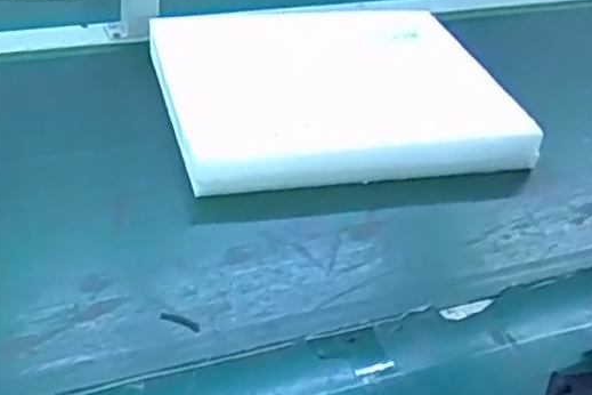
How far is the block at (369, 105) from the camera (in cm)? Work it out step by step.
Edge pixels: (177, 146), (532, 117)
Physical span: about 39.2 cm
Span in pixels = sqrt((532 - 177)^2 + (146 - 117)^2) = 356 px
Focal length: about 790 px
Distance = focal length * physical span / span in pixels = 790 * 39.2 / 356 = 87.0 cm
